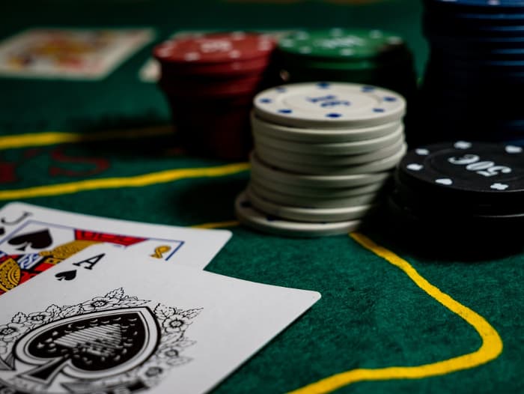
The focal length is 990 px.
I'm about to grab the red poker chip stack near (215,88). How wide is it in centimeters? Just the number. Answer: 3.7
Measure the green poker chip stack near (348,58) for me, longest side. I need it in centimeters. Just the number. Answer: 4.0
Range to the green poker chip stack near (348,58) in centimeters? Just the number. Answer: 28.6
How much does the white chip with blue spots near (329,105) measure along its longest side in centimeters? Just the number. Answer: 3.9
Can you measure the red poker chip stack near (215,88) to the white chip with blue spots near (329,105) in centimeters? Just the number. Answer: 4.8
How much distance separates the camera from the white chip with blue spots near (329,105) in centimeters? Just the number. Answer: 25.9
